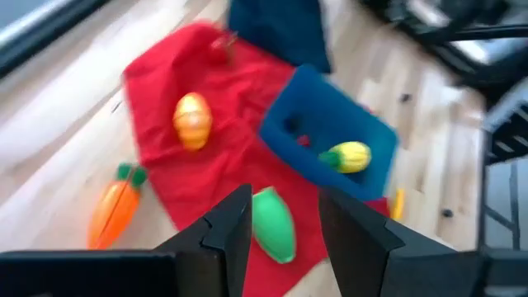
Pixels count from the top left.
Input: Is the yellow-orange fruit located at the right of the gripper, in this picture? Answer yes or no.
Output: no
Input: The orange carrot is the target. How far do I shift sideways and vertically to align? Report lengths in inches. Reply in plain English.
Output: Aligning the claw with the orange carrot in the end effector's frame takes 6.4 inches to the left and 3.5 inches down.
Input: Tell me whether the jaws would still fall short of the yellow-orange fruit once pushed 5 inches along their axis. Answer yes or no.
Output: yes
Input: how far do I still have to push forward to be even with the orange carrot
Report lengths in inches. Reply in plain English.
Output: The approach depth from the fingertips to the orange carrot is about 5.1 inches.
